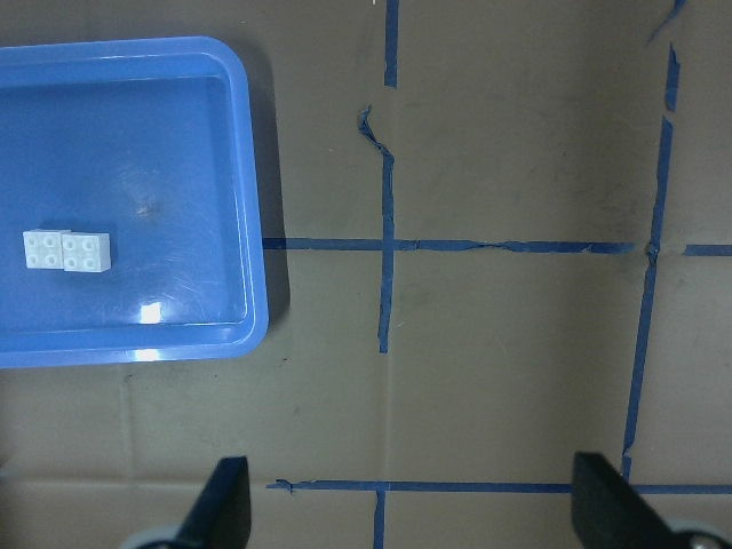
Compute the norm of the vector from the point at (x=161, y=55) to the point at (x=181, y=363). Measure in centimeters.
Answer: approx 26.8 cm
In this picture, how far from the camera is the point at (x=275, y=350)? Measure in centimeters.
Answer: 49.5 cm, roughly.
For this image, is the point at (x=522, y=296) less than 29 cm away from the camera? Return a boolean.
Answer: false
